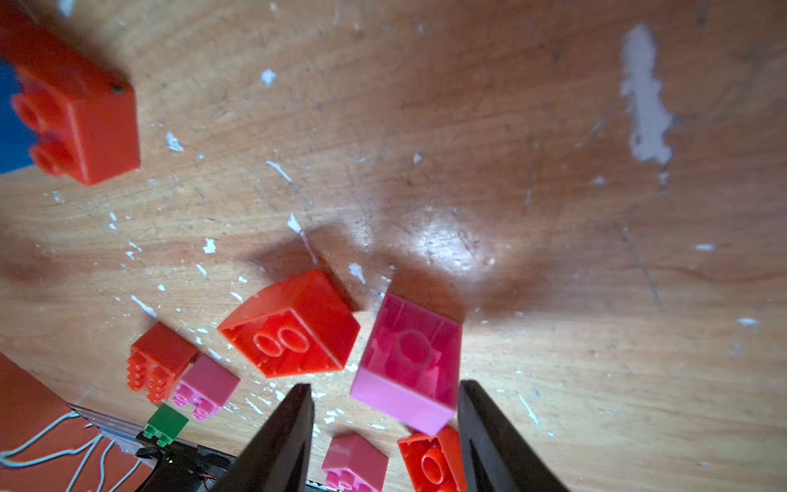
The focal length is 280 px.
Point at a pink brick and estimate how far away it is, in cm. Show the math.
Location: (406, 381)
Edges: (367, 345), (457, 385)
Apparent size = √((457 − 367)² + (385 − 345)²) = 98 px
Physical size ≈ 3.1 cm
Depth = focal length × physical size / apparent size = 280 × 3.1 / 98 = 8.9 cm
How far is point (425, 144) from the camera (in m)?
0.076
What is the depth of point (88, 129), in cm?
8.8
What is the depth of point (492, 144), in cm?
7.1
